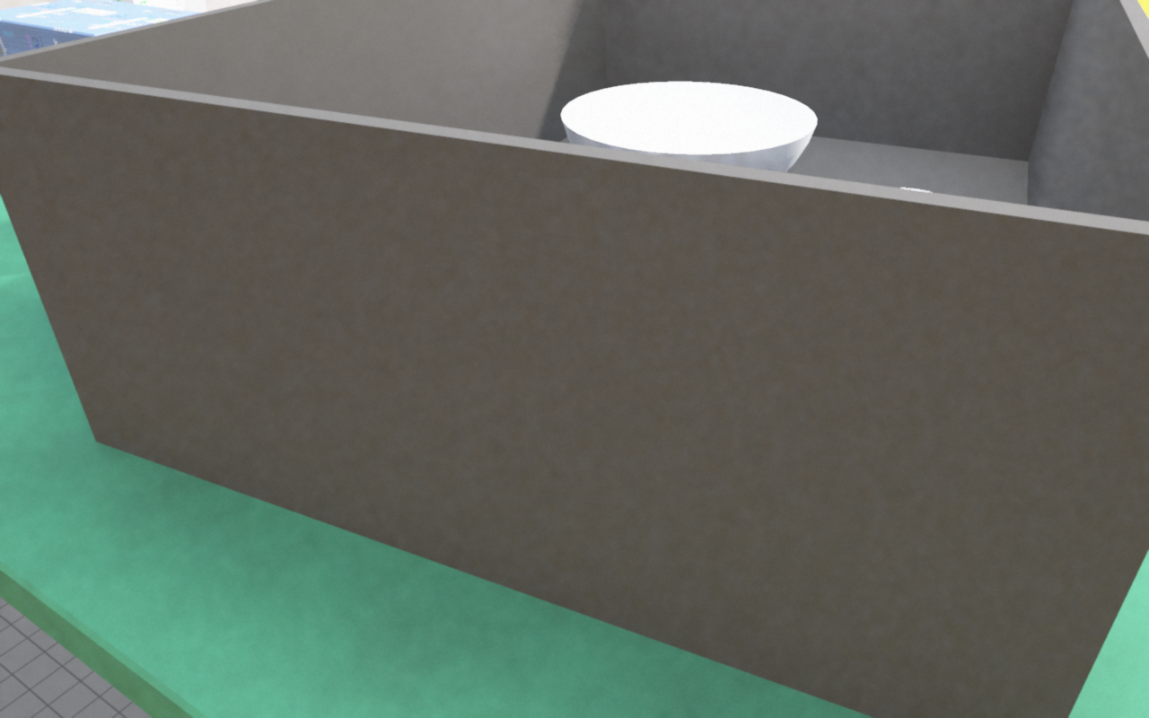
### How far does the camera sit from the spot at pixel x=197, y=446?
I'd estimate 36 cm.

### What's the 3D distance the spot at pixel x=327, y=356 to the spot at pixel x=390, y=88?
The distance is about 29 cm.

### Which of the bowl at x=694, y=123 and the spot at pixel x=637, y=529 is at the front, depth-wise?
The spot at pixel x=637, y=529 is nearer.

### The spot at pixel x=508, y=128: how much farther than the spot at pixel x=390, y=88?
15 cm farther.

### Which is closer to the camera if you compare the spot at pixel x=621, y=123 and the spot at pixel x=1117, y=519?
The spot at pixel x=1117, y=519 sits closer.

